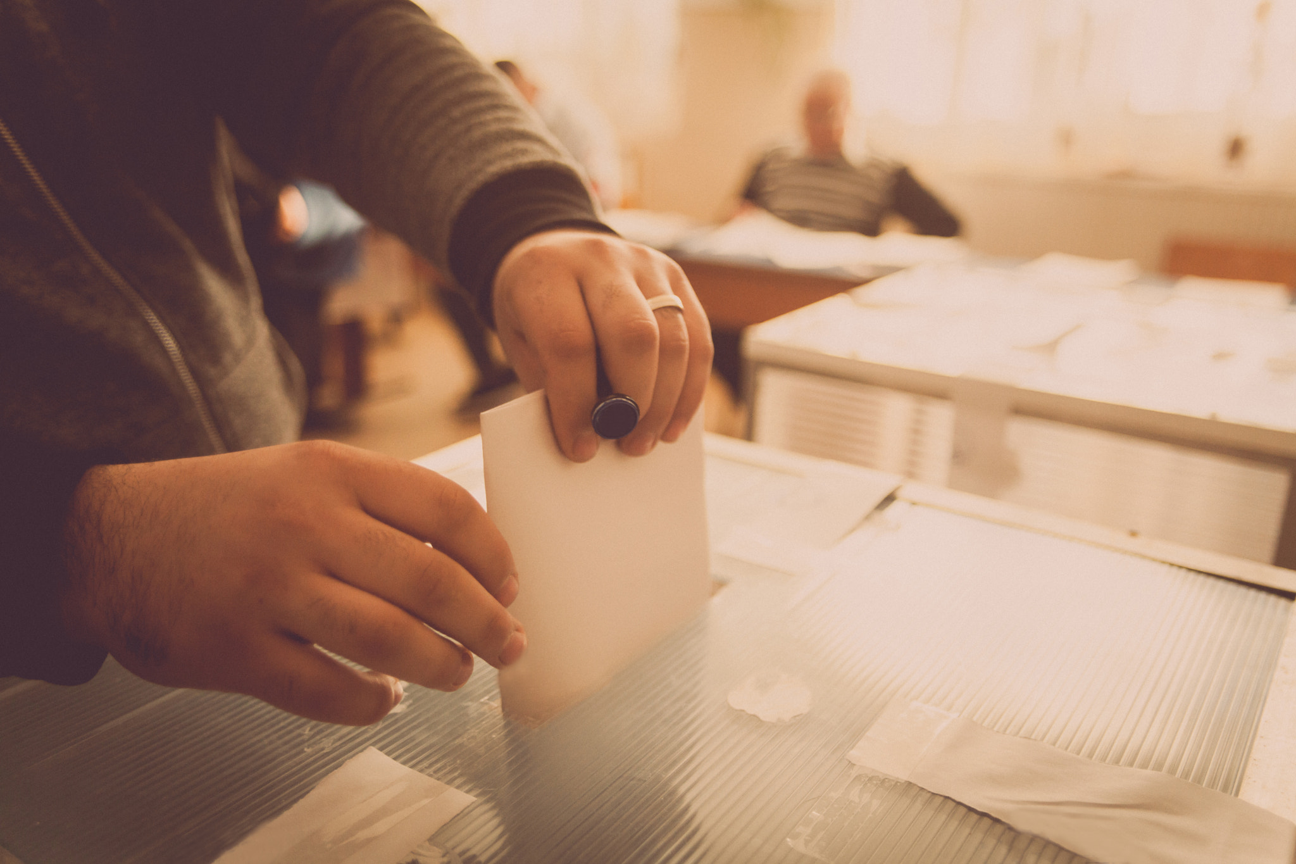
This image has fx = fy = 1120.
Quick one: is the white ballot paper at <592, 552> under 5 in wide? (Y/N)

Y.

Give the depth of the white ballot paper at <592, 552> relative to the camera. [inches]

19.4 in.

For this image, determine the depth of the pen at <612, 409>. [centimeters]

47.2 cm.

